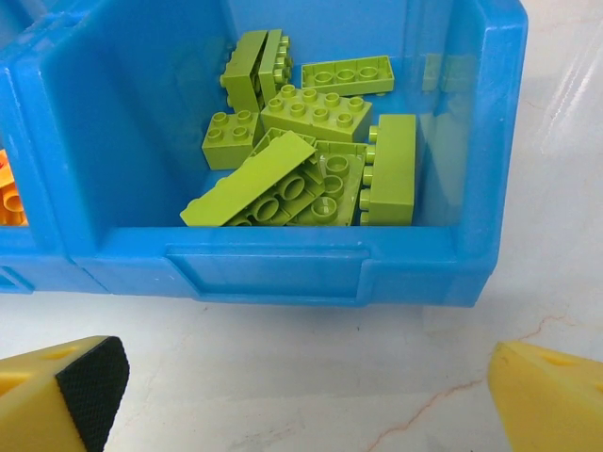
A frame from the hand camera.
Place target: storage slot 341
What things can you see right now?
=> Green and orange toy bricks, blue bins, yellow gripper fingers
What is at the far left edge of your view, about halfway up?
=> It is an orange toy brick, partly cut off by the edge of the picture.
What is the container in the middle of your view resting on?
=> A pale, veined surface
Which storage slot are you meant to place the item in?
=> Slot 341
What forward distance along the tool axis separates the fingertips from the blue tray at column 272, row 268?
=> Roughly 1.8 inches.
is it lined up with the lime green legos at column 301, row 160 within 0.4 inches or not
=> No.
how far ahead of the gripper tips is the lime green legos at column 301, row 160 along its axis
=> Roughly 3.6 inches.
